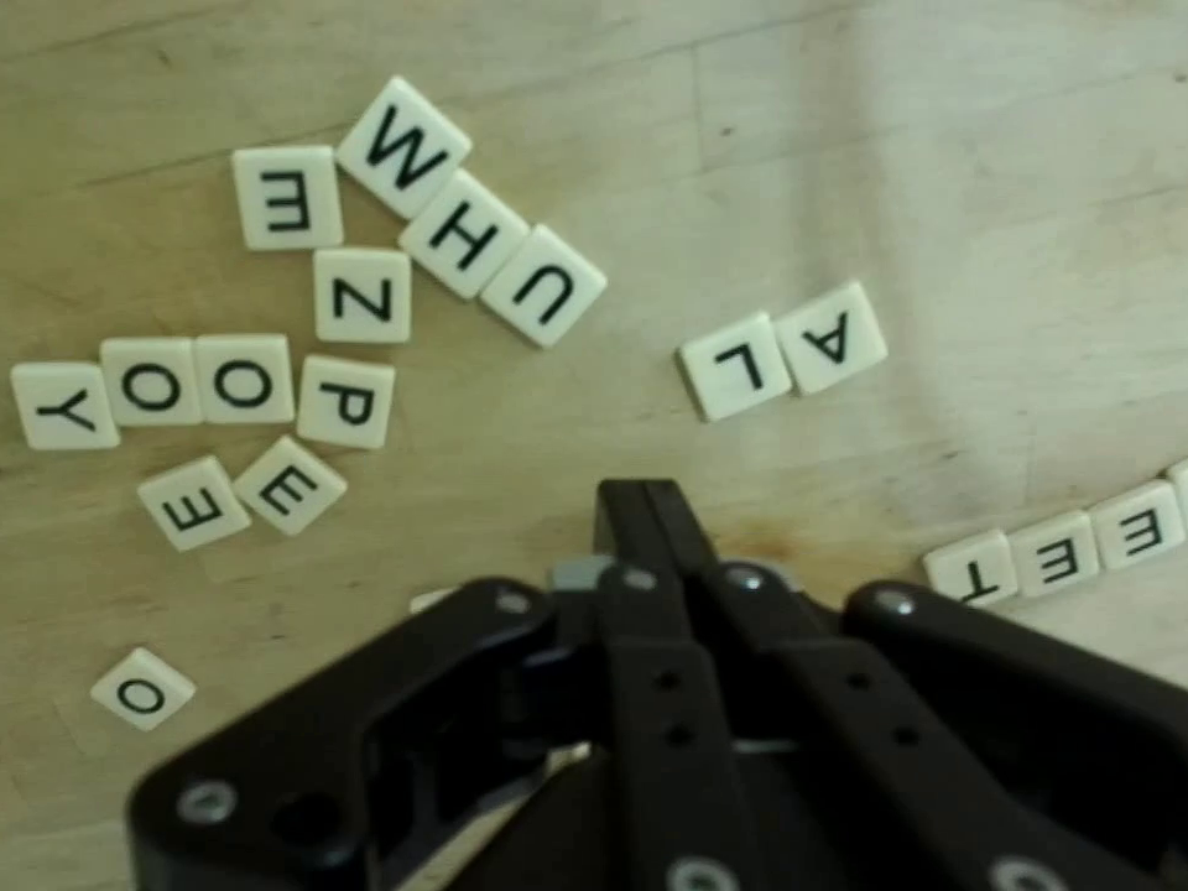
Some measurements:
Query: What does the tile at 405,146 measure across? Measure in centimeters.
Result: 1.9 centimeters or so.
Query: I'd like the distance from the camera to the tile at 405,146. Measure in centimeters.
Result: Around 16.5 centimeters.
